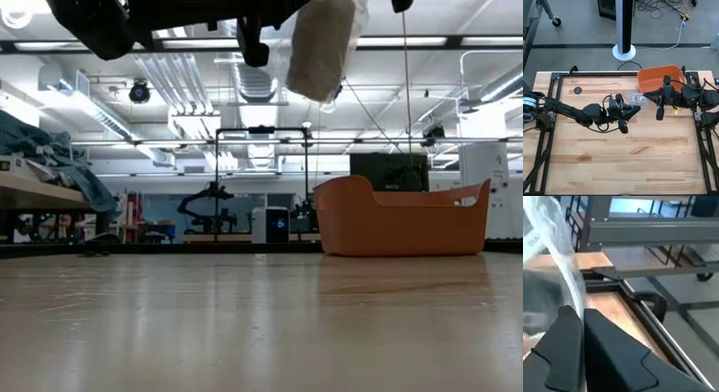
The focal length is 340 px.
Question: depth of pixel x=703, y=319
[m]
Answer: 2.13 m.

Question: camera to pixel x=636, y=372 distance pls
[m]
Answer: 0.07 m.

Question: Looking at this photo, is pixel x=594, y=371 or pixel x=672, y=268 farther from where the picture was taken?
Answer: Pixel x=672, y=268.

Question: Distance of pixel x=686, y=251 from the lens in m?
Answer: 1.75 m.

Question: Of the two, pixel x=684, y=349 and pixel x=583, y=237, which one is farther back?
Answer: Pixel x=684, y=349.

